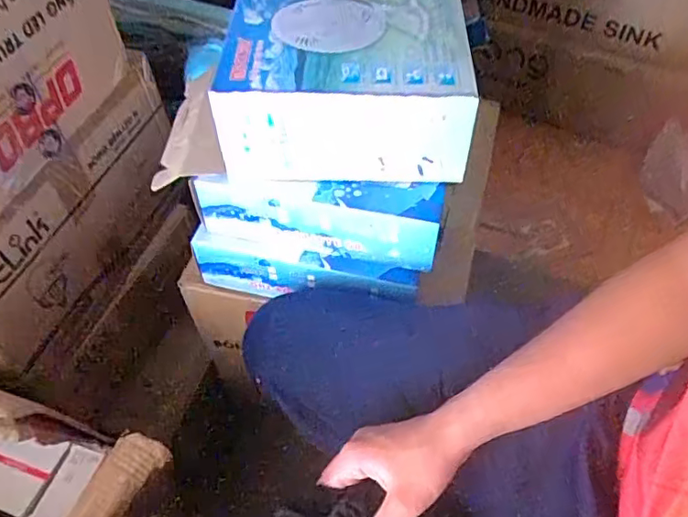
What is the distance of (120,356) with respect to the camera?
828 millimetres

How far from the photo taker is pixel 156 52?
2.897 ft

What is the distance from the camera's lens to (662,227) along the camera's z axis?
4.385ft

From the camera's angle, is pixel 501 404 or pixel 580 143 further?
pixel 580 143

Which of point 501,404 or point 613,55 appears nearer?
point 501,404

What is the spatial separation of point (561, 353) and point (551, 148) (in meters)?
1.074

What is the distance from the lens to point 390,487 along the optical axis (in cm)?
44.8

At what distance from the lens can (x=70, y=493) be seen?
2.844ft

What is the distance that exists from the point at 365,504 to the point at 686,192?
4.134 ft

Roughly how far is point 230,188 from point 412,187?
19.8 cm

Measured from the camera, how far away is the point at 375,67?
55.3 cm

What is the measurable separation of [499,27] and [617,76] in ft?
1.043

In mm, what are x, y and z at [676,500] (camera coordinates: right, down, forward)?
(222, 161, 367)

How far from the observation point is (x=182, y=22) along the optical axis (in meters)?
0.901

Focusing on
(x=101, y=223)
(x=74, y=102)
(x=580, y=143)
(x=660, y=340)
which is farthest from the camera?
(x=580, y=143)

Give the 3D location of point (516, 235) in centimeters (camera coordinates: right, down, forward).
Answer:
(40.4, -5.5, 131.0)

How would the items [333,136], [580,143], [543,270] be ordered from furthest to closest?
1. [580,143]
2. [543,270]
3. [333,136]

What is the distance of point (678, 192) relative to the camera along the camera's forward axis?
1337 millimetres

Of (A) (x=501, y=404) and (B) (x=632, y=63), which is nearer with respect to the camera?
(A) (x=501, y=404)

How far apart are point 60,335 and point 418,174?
0.498 metres

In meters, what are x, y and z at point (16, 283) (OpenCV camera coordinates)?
(-0.358, 0.028, 0.644)

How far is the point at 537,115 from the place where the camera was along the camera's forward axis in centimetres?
140.5

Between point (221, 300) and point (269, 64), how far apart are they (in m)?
0.326
